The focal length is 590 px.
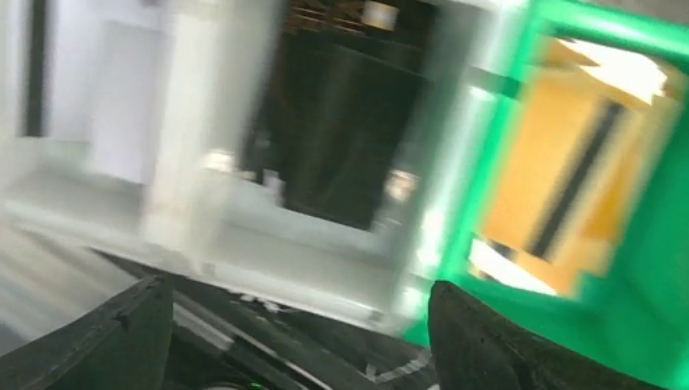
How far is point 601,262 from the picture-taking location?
1.029 feet

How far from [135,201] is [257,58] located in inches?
4.38

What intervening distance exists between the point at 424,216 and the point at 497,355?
0.497 ft

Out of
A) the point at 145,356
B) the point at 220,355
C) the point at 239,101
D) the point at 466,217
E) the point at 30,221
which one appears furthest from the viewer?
the point at 220,355

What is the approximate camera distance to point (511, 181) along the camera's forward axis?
0.299m

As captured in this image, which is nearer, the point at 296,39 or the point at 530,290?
the point at 296,39

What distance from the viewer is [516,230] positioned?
0.307 m

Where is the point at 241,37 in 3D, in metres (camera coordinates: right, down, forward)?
(-0.046, -0.070, 0.259)

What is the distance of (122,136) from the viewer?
12.72 inches

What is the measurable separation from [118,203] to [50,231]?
39mm

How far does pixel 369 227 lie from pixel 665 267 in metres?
0.143

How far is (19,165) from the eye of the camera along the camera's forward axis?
314mm

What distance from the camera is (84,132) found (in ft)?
1.055

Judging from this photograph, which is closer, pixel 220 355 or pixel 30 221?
pixel 30 221

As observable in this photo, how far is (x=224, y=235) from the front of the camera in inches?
12.68

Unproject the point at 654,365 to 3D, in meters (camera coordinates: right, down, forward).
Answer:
(0.141, 0.078, 0.271)

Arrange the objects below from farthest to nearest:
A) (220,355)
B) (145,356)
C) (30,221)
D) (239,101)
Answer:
(220,355)
(30,221)
(239,101)
(145,356)

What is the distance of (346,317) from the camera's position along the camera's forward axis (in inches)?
12.10

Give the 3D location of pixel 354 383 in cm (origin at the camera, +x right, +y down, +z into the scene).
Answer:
(0.6, 12.0, 36.7)

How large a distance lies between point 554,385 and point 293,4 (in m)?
0.246

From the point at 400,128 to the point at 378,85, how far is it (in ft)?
0.080

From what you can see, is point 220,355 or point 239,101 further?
point 220,355

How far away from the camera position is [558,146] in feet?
0.960
